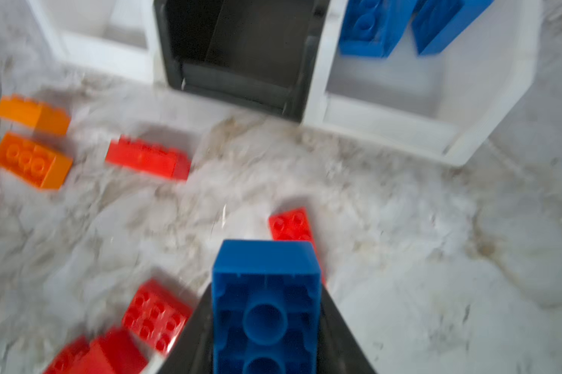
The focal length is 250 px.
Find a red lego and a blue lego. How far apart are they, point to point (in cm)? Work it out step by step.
Red lego: pixel (156, 316), depth ≈ 20.8 cm
Blue lego: pixel (267, 274), depth ≈ 7.5 cm
Difference in the image plane ≈ 12.9 cm
Depth difference = 20.8 − 7.5 = 13.3 cm
Total distance = √(difference in the image plane² + depth difference²) = √(12.9² + 13.3²) = 18.5 cm
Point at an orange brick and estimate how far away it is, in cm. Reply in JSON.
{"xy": [35, 164], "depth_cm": 23.9}
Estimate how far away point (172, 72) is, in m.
0.211
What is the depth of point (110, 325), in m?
0.230
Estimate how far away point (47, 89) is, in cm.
27.5
